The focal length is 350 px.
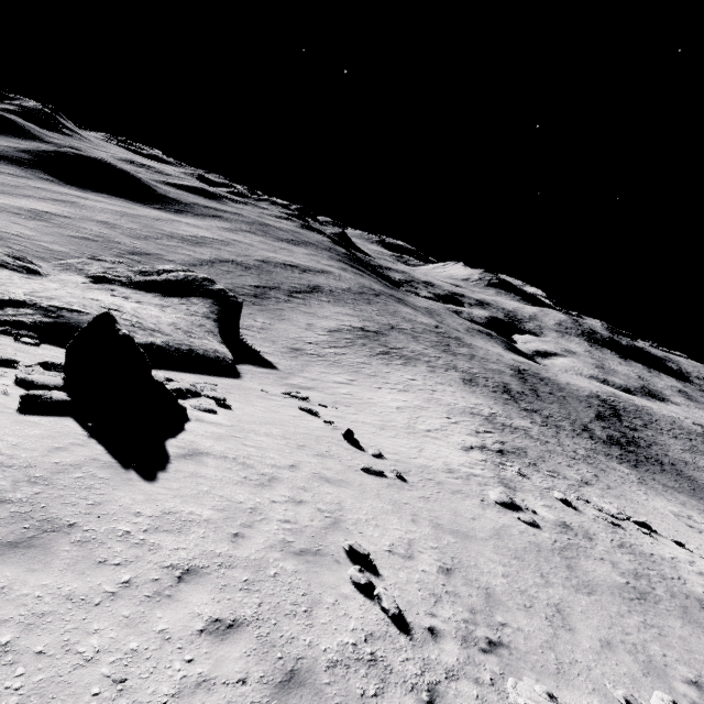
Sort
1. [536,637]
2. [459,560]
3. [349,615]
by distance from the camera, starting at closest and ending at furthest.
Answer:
[349,615] → [536,637] → [459,560]

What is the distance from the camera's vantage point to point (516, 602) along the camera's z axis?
8.77m

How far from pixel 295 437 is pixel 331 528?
6473 millimetres

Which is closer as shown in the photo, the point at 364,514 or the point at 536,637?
the point at 536,637

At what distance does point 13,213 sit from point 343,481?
236 feet

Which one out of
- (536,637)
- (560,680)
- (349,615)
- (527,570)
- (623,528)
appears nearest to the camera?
(349,615)

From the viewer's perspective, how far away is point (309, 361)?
38.0 meters

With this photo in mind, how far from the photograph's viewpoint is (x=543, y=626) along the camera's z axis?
8227 mm

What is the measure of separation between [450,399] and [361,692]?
3407 centimetres

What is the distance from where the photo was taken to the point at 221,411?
1494cm

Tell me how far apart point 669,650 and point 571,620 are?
308 centimetres

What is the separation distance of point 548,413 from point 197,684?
54.7 m

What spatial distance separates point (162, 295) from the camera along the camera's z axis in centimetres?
3491

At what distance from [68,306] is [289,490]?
66.9 ft

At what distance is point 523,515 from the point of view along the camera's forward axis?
49.9 ft

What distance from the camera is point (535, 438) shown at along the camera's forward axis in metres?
34.3

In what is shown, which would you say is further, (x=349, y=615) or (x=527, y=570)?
(x=527, y=570)

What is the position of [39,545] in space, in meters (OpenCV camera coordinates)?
(-4.41, 2.72, 4.96)

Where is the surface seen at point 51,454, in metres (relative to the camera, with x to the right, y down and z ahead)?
(-5.94, 2.03, 6.95)

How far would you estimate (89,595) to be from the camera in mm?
4559

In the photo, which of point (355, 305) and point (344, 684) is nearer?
point (344, 684)

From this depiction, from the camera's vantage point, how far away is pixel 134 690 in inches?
148

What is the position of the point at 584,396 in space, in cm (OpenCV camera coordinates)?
(4416, 846, 6681)
